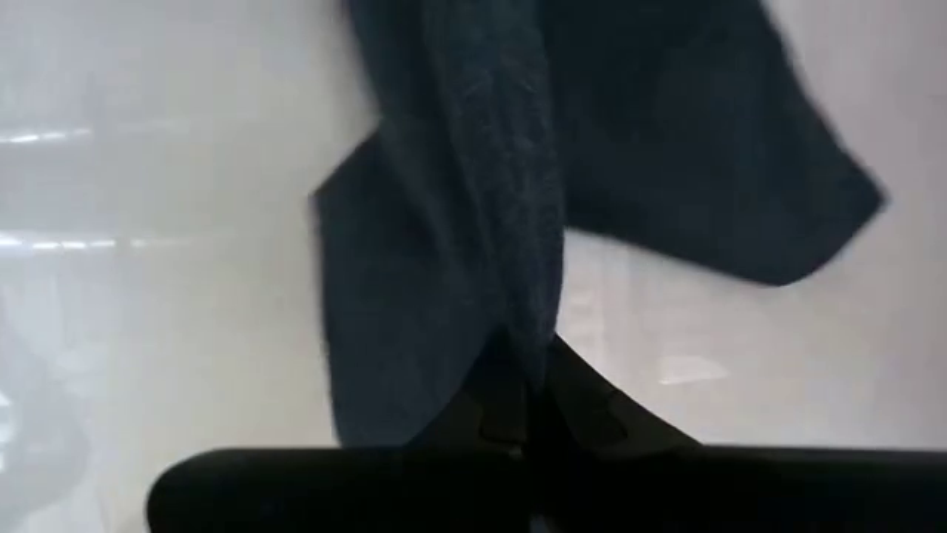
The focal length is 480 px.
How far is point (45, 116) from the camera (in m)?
0.21
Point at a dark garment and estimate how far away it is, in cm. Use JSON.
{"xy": [607, 116], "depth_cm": 22.3}
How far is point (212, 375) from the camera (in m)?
0.22
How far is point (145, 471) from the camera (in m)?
0.23
